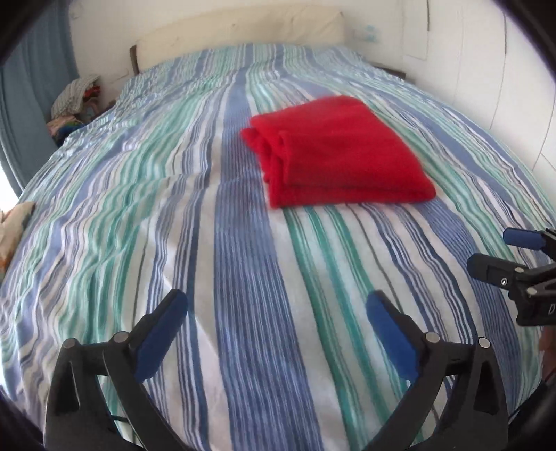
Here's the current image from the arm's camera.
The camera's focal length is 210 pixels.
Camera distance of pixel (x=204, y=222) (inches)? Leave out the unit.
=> 7.8
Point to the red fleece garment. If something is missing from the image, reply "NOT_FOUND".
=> (x=338, y=158)
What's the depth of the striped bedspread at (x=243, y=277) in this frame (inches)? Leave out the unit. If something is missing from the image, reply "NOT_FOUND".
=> 6.3
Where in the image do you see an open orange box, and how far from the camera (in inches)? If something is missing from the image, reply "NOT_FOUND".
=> NOT_FOUND
